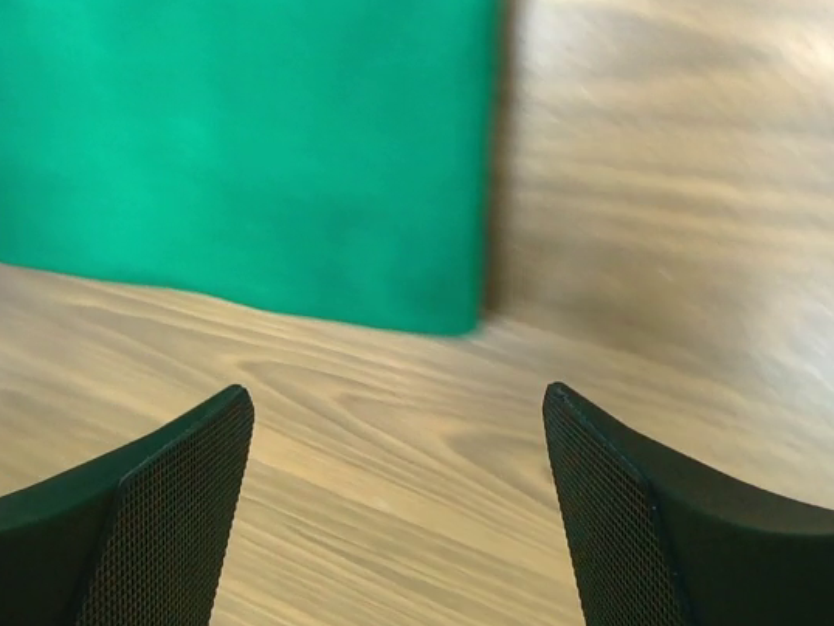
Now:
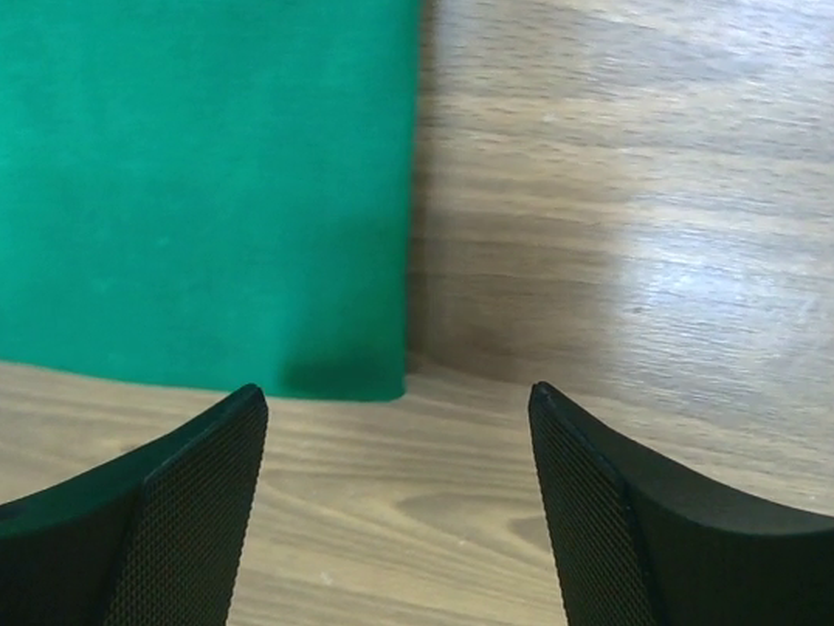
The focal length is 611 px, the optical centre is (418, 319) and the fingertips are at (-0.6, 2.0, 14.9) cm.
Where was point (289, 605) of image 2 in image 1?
[350, 526]
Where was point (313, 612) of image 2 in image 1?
[370, 537]
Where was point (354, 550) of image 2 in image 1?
[409, 480]
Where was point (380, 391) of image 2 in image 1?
[452, 328]
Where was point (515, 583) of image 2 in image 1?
[548, 533]
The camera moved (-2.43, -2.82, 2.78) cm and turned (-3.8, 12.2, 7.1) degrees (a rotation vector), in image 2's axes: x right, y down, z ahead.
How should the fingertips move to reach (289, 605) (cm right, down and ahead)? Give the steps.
Same point in image 1: (350, 526)
Lens distortion: small
Corrected for the turn = (350, 526) rotated by (3.8, -12.2, -7.1) degrees = (241, 505)
Shift in y = 505 − 605 = -100 px
Pixels from centre = 505 − 319 = 186 px
Depth = (focal length × move down − pixels from centre × move ahead) / shift = (611 × (-2.82) − 186 × 2.78) / (-100) = (-1723.02 − 517.08) / (-100) = -2240.1 / (-100) = 22.4 cm
Right of the camera = (x − centre x) × depth / focal length = (289 − 418) × 22.4 / 611 = -4.7 cm
Down from the camera = (y − centre y) × depth / focal length = (605 − 319) × 22.4 / 611 = 10.5 cm
Offset = (right, down, depth) − fingertips = (-4.7, 10.5, 22.4) − (-0.6, 2.0, 14.9) = (-4.1, 8.5, 7.5) cm
If I closed now, would that point be between the fingertips? no
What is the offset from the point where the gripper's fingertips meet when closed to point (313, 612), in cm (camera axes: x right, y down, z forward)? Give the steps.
Same point in image 1: (370, 537)
Lens distortion: small
Corrected for the turn = (370, 537) rotated by (3.8, -12.2, -7.1) degrees = (263, 511)
Shift in y = 511 − 612 = -101 px
Pixels from centre = 511 − 319 = 192 px
Depth = (focal length × move down − pixels from centre × move ahead) / shift = (611 × (-2.82) − 192 × 2.78) / (-101) = (-1723.02 − 533.76) / (-101) = -2256.78 / (-101) = 22.3 cm
Right of the camera = (x − centre x) × depth / focal length = (313 − 418) × 22.3 / 611 = -3.8 cm
Down from the camera = (y − centre y) × depth / focal length = (612 − 319) × 22.3 / 611 = 10.7 cm
Offset = (right, down, depth) − fingertips = (-3.8, 10.7, 22.3) − (-0.6, 2.0, 14.9) = (-3.2, 8.7, 7.4) cm
If I closed now, would that point be between the fingertips? no
